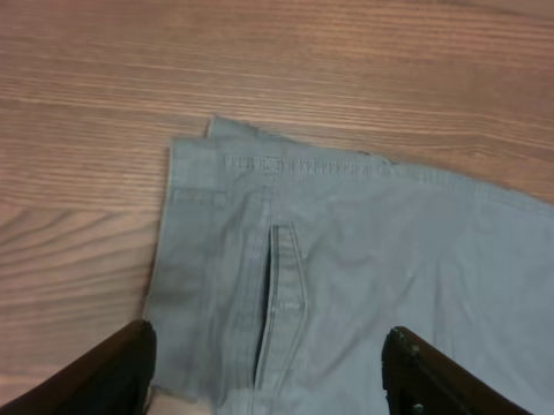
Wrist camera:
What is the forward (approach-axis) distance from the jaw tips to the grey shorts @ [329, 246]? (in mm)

Approximately 198 mm.

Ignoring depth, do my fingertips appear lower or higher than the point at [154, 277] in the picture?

In the picture, the fingertips appear lower than the point at [154, 277].

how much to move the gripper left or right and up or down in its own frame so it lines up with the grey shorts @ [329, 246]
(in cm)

Move the gripper 4.8 cm to the right and 9.4 cm down.

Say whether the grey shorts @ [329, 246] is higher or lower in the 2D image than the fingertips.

In the 2D image, the grey shorts @ [329, 246] appears higher than the fingertips.

